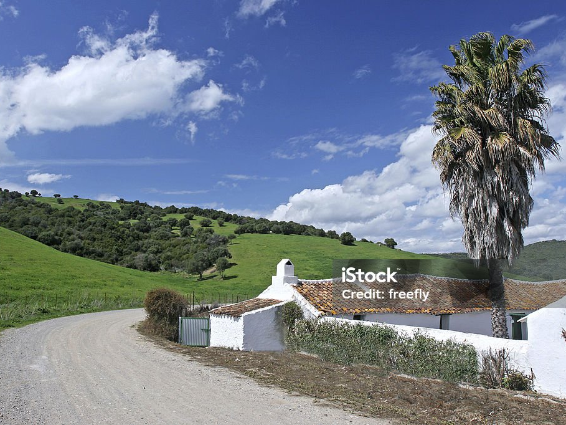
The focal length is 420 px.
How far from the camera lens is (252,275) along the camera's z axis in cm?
5496

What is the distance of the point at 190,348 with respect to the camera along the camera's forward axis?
18.4 meters

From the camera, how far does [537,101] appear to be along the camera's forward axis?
1410 centimetres

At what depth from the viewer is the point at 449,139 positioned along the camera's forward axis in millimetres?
14583

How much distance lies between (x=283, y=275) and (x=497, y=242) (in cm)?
952

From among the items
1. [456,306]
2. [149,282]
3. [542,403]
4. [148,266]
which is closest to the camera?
[542,403]

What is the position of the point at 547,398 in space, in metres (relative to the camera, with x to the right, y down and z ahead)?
(6.17, 4.35, 10.01)

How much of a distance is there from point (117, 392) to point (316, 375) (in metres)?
5.70

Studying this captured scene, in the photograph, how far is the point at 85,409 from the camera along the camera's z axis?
884 cm

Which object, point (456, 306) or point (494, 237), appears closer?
point (494, 237)

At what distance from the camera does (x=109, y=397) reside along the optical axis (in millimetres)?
9759

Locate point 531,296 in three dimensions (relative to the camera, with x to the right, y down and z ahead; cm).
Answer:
(1304, 441, 2245)

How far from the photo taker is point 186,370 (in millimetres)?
13502

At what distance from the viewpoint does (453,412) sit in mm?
9045

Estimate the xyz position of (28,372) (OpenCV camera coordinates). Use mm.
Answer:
(-7606, 4789, 12284)

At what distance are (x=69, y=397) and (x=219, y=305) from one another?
2744cm

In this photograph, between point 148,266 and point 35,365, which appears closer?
point 35,365

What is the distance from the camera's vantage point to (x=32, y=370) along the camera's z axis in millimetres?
12641

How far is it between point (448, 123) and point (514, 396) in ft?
29.4

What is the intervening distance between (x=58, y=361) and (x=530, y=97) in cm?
1817

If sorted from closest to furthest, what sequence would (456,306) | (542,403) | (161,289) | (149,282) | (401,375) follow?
(542,403), (401,375), (456,306), (161,289), (149,282)

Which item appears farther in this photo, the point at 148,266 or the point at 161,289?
the point at 148,266

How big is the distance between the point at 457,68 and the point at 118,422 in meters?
15.0
